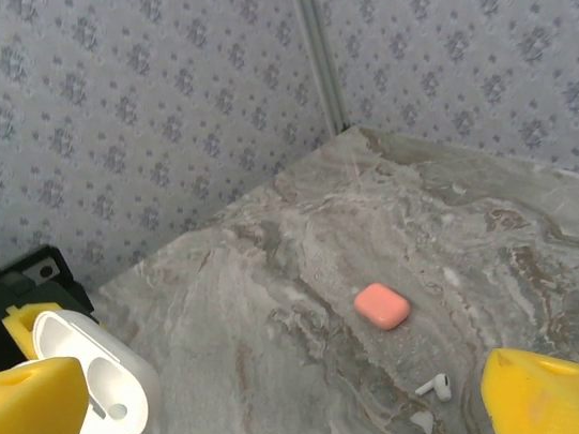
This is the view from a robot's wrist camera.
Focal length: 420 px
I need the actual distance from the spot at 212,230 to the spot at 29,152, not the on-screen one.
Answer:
31.6 centimetres.
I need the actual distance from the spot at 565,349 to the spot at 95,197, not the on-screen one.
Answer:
69.7 centimetres.
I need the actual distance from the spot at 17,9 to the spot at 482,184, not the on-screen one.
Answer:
71.5 centimetres.
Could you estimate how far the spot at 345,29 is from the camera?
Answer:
80.9 centimetres.
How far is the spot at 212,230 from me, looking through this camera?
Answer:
74.5 centimetres.
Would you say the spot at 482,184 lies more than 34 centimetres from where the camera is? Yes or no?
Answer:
Yes.
